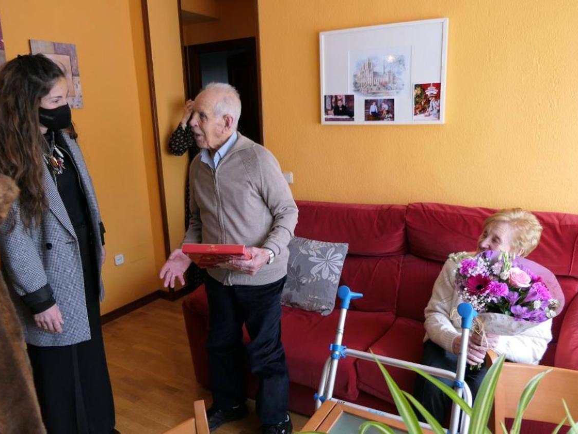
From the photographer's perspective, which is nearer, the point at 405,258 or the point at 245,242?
the point at 245,242

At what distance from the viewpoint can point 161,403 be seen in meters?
2.42

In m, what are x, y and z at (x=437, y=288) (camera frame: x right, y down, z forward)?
(0.65, 0.31, 1.99)

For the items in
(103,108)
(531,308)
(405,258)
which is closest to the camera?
(531,308)

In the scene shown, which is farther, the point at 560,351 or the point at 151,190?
the point at 151,190

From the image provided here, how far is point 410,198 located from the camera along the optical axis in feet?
8.73

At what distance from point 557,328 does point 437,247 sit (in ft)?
2.04

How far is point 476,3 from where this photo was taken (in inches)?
90.3

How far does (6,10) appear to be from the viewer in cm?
267

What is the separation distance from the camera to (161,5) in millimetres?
3455

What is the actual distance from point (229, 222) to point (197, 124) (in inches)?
16.6

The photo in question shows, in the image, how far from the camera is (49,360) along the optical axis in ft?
5.73

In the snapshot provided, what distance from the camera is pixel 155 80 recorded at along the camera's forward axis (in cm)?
346

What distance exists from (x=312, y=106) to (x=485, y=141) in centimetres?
104

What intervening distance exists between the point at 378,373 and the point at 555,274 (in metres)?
0.94

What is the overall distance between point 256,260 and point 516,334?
933mm

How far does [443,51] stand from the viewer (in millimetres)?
2391

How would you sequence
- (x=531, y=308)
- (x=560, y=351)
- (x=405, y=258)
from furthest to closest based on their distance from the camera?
(x=405, y=258) → (x=560, y=351) → (x=531, y=308)

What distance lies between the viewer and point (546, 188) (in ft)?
7.62

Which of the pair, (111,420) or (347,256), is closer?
(111,420)

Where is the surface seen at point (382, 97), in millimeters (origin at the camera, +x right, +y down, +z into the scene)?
(533, -683, 2589)

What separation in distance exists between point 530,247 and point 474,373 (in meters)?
0.56

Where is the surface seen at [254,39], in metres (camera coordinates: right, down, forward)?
(-0.28, -1.43, 3.63)
